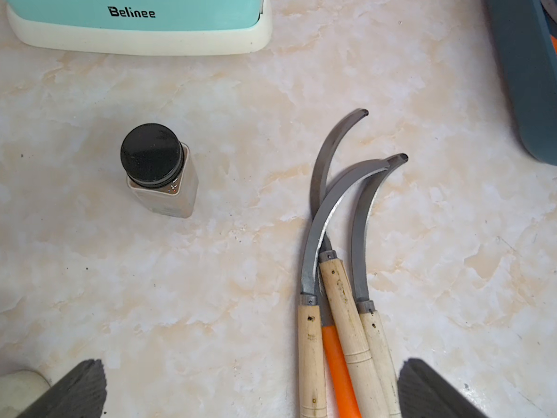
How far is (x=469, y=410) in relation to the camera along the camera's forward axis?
0.257 feet

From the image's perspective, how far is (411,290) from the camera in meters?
0.329

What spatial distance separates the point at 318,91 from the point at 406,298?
224mm

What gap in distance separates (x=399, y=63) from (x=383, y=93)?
0.148 feet

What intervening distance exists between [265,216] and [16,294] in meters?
0.238

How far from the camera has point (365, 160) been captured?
0.353 meters

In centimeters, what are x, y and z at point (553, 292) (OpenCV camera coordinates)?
(27.8, 8.0, 35.5)

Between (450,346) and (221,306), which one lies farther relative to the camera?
(450,346)

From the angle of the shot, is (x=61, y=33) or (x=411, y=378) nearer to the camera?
(x=411, y=378)

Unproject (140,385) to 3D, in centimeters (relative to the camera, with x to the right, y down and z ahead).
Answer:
(-12.2, 14.4, 26.8)

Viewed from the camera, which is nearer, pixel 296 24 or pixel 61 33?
pixel 61 33

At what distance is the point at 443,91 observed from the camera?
390 millimetres

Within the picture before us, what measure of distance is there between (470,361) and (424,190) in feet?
0.525

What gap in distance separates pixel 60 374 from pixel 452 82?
49.9 cm

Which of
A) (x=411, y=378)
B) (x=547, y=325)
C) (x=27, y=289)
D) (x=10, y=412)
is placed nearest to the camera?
(x=411, y=378)

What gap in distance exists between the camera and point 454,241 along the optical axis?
0.349 meters

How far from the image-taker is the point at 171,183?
22.1cm

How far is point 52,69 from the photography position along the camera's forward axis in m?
0.315

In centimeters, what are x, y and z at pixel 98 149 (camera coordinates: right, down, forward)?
(-18.5, -5.8, 30.5)

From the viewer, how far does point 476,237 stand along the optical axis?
0.354 meters

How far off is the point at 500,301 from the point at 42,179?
47.0 cm

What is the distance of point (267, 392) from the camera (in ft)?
0.937

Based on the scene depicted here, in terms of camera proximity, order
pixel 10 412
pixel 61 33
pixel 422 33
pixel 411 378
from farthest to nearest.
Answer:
pixel 422 33, pixel 61 33, pixel 10 412, pixel 411 378
